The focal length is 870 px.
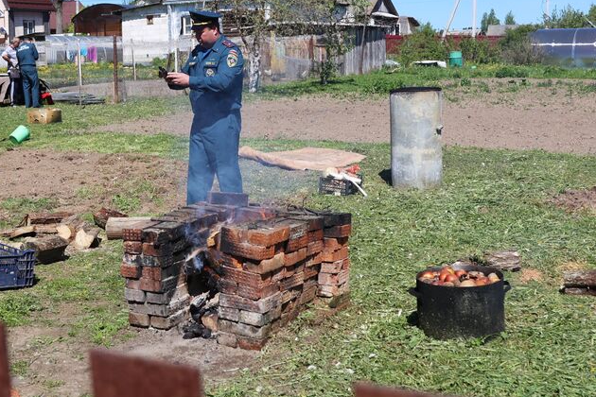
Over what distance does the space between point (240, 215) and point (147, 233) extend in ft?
2.44

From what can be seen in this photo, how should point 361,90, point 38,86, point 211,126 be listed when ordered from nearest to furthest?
point 211,126 → point 38,86 → point 361,90

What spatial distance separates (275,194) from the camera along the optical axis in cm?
1056

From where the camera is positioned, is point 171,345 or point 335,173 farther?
point 335,173

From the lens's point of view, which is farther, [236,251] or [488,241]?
[488,241]

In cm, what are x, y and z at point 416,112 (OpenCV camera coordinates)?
(140, -104, 1074)

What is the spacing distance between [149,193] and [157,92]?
1567cm

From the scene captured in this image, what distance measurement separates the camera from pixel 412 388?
16.9ft

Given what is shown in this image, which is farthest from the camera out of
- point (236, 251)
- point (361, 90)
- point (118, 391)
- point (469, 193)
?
point (361, 90)

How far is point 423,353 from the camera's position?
18.3 feet

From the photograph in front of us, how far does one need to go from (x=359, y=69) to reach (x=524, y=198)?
28174 mm

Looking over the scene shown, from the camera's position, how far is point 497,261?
7.40 metres

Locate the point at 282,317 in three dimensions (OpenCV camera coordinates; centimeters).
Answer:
(-11, 80, 596)

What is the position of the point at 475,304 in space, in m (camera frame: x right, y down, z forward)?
(1.09, 0.66, 5.72)

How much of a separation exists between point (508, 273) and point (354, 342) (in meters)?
2.04

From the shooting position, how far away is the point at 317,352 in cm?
564

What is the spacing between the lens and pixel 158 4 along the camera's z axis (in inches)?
1699

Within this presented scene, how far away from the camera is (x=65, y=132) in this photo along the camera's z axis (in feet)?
56.6

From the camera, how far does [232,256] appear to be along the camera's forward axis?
18.8 ft

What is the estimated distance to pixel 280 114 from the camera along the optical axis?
21125 millimetres

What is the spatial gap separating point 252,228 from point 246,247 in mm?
155

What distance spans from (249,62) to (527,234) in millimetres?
20318

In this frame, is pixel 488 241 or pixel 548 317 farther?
pixel 488 241
